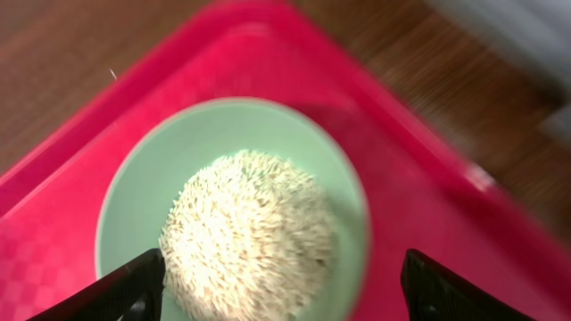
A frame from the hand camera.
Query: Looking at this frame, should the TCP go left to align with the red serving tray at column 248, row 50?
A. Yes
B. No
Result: A.
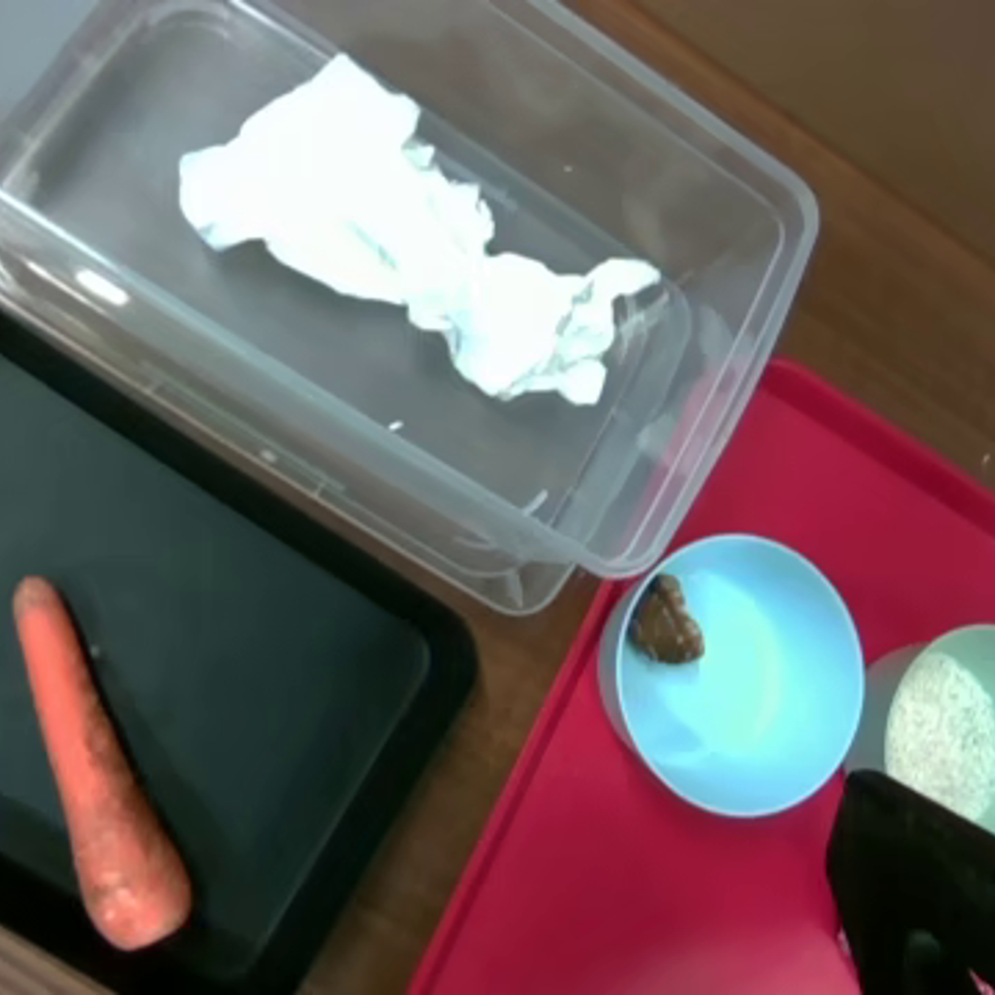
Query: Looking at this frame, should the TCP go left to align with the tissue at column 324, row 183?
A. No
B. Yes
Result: B.
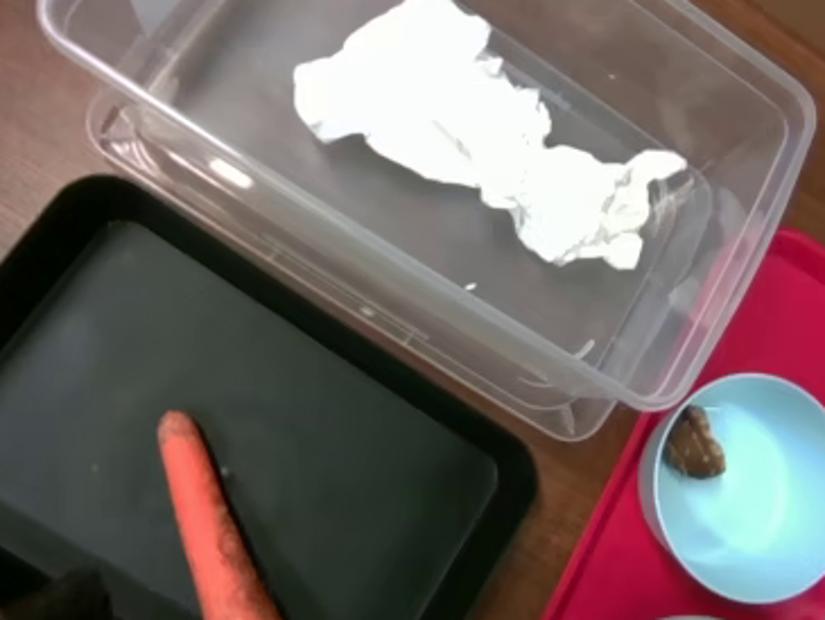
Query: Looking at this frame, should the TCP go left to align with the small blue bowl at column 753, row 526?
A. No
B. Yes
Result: A.
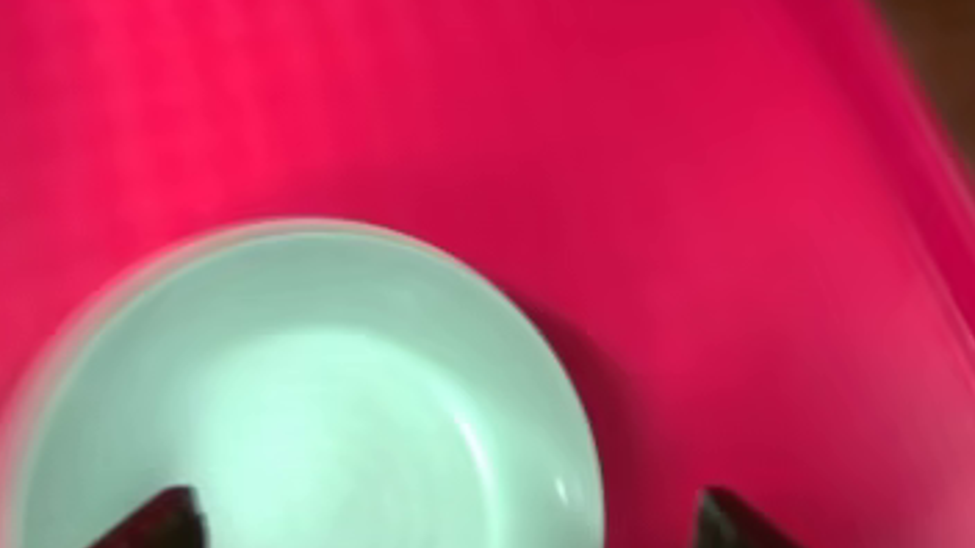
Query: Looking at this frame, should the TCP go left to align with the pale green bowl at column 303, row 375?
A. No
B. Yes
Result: B.
